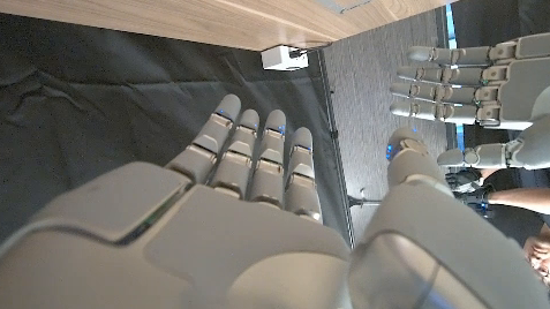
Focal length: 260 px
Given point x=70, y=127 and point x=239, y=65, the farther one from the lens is point x=239, y=65.
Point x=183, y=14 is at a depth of 40.0 cm.
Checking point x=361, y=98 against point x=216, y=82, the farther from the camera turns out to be point x=361, y=98.
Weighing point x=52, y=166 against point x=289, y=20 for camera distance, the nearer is point x=52, y=166.
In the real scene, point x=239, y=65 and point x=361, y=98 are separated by 147.3 cm, point to point.
